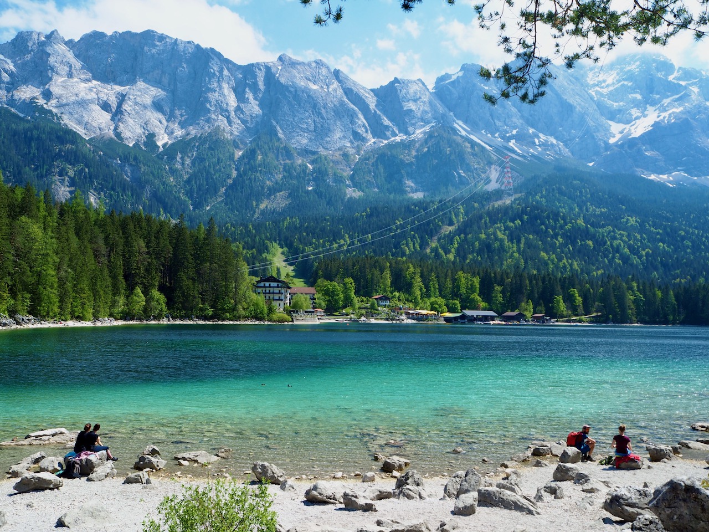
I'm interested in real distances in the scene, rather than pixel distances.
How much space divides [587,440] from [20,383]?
36.1 metres

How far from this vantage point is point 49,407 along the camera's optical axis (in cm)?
2942

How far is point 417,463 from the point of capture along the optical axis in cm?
2070

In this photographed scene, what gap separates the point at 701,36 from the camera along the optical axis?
443 inches

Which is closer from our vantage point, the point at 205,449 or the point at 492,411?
the point at 205,449

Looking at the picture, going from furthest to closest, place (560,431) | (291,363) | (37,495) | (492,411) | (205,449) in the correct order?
(291,363) → (492,411) → (560,431) → (205,449) → (37,495)

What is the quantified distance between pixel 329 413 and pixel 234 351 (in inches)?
1529

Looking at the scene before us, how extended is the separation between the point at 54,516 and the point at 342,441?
1281 cm

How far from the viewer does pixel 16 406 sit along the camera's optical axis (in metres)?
29.3

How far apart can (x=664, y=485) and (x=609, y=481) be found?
6481 mm

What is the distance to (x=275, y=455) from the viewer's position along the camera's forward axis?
21203mm

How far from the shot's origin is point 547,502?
14.8 meters

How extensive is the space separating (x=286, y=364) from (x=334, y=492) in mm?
39905

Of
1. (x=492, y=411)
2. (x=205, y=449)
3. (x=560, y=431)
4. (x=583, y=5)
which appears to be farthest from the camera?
(x=492, y=411)

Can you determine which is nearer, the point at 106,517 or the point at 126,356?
the point at 106,517

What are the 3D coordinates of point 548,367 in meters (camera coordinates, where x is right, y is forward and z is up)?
(21.82, 58.69, -11.42)

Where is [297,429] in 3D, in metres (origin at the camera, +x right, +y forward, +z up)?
(-2.82, 25.94, -8.13)

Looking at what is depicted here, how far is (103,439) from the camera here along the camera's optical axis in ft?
75.2

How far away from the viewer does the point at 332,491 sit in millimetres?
15453

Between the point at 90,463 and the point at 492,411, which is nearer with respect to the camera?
the point at 90,463

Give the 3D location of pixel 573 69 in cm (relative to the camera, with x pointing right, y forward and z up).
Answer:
(606, 1449, 545)

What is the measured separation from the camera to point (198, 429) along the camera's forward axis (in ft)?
83.1

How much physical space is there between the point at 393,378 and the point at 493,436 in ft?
68.1
